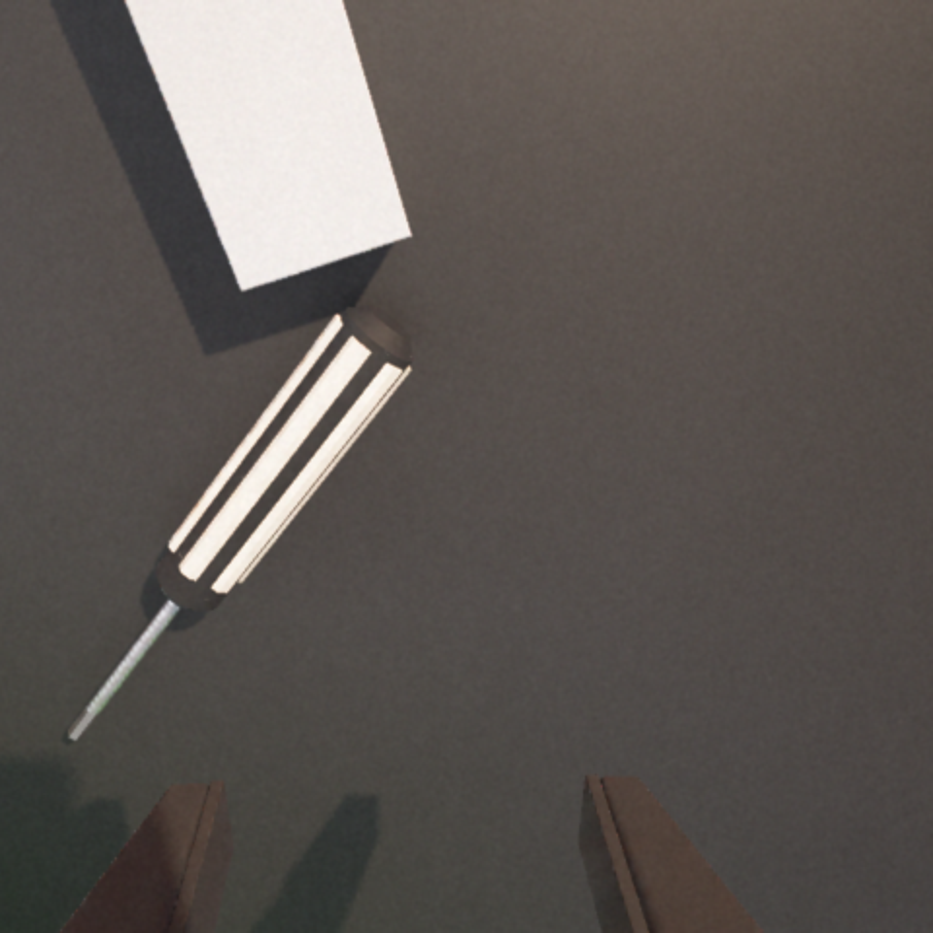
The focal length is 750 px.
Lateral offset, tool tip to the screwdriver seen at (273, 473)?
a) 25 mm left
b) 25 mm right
a
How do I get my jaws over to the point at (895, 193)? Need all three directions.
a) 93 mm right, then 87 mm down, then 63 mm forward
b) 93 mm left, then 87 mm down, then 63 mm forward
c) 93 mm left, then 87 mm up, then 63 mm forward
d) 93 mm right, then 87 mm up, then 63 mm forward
d
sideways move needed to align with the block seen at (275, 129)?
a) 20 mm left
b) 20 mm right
a
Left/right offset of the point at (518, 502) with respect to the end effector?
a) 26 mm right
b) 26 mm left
a
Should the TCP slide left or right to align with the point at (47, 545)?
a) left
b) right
a
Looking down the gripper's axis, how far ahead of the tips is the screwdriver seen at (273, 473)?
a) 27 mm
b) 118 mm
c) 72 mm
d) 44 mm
d
